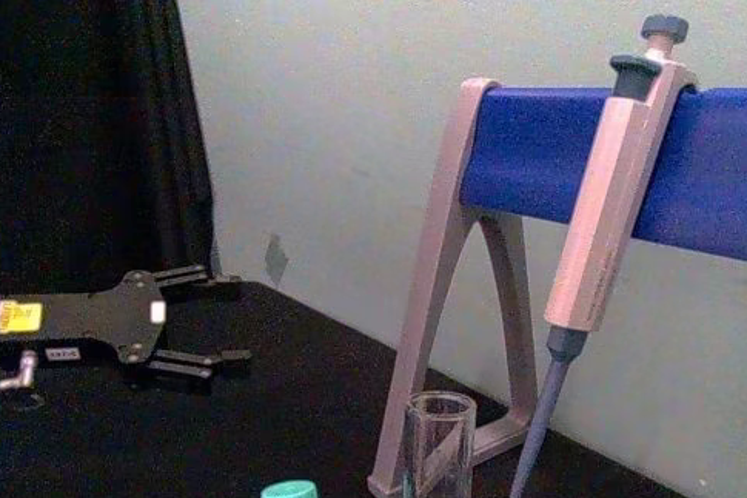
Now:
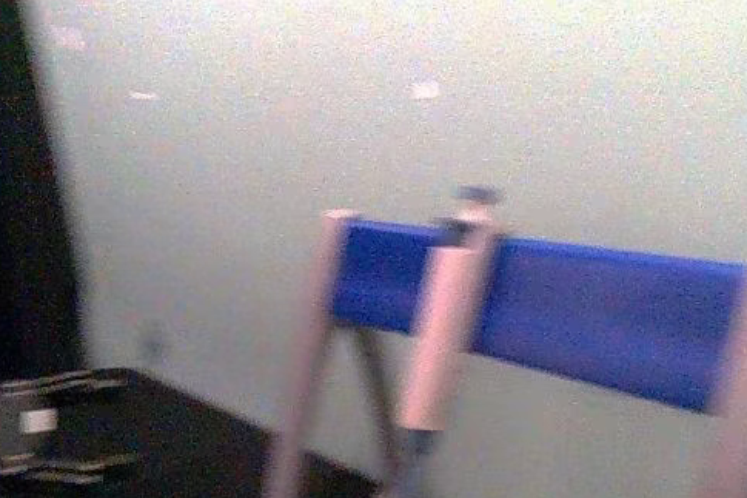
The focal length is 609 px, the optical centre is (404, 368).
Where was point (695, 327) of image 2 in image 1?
out of view
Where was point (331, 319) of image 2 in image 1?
[462, 209]
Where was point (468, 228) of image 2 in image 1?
[645, 73]
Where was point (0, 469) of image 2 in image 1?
[121, 357]
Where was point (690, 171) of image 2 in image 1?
out of view
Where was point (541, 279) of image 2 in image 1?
[734, 140]
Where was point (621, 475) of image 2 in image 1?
out of view
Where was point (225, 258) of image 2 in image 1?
[345, 158]
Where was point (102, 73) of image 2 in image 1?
out of view
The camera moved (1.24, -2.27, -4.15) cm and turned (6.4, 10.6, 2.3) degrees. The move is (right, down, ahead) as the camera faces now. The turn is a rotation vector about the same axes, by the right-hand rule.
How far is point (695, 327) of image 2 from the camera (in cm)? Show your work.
Same point in image 1: out of view, so can't triangulate
Depth ≈ 27.3 cm
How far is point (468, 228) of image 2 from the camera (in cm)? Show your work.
Same point in image 1: (645, 73)
Lens distortion: small
Corrected for the turn = (645, 73) rotated by (-6.4, -10.6, -2.3) degrees = (505, 159)
Parallax in y = 159 − 228 = -69 px
Pixels from centre = 159 − 368 = -209 px
Depth = (focal length × move down − pixels from centre × move ahead) / parallax = (609 × (-2.27) − (-209) × (-4.15)) / (-69) = (-1382.43 − 867.35) / (-69) = -2249.78 / (-69) = 32.6 cm
